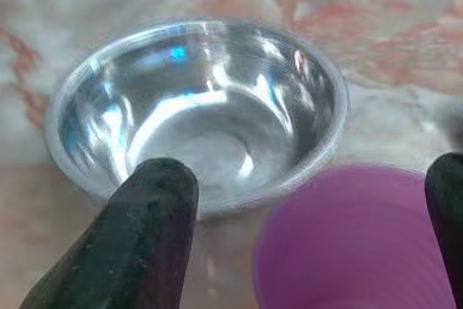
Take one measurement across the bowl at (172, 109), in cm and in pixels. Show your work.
Physical size: about 14.3 cm
Opposite edges: (59, 91), (338, 136)
Size in pixels = sqrt((338 - 59)^2 + (136 - 91)^2) = 283 px
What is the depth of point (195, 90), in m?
0.286
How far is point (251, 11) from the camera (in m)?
0.399
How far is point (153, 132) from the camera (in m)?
0.272
